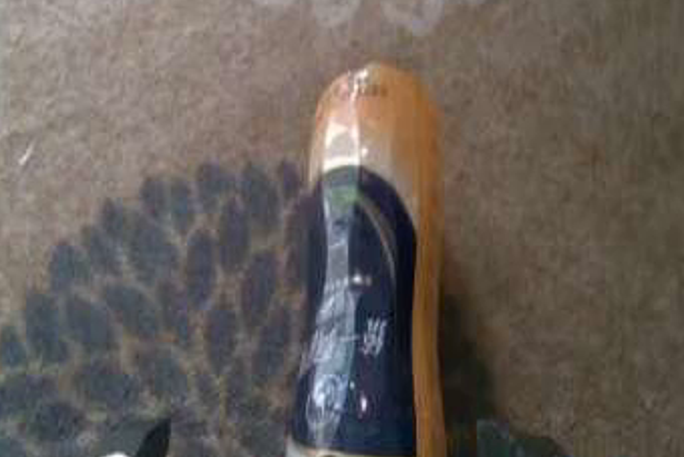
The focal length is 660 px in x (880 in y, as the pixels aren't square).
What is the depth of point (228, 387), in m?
0.325
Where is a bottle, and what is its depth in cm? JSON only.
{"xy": [367, 429], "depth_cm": 23.6}
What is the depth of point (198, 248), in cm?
37.0
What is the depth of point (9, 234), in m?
0.384
